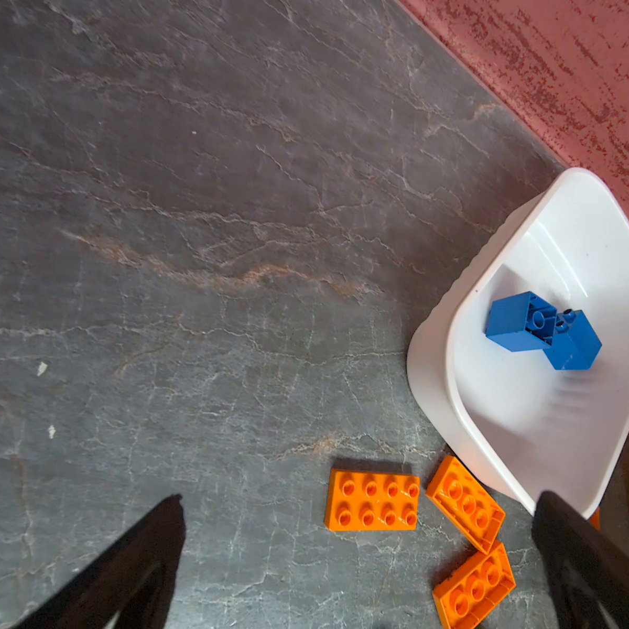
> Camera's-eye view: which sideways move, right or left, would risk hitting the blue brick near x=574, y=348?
right
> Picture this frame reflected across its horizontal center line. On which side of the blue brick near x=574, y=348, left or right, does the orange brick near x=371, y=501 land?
left
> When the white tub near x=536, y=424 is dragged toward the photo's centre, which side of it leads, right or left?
left
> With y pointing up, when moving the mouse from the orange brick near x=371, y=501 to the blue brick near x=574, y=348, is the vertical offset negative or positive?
positive
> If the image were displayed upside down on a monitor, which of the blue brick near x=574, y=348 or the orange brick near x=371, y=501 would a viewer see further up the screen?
the orange brick
